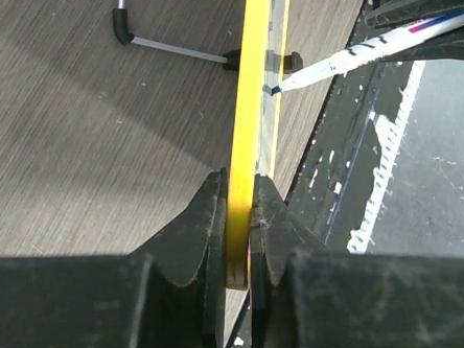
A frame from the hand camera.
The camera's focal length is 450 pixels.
Straight-line range from the fingertips to the white marker at column 410, row 35: 109 mm.
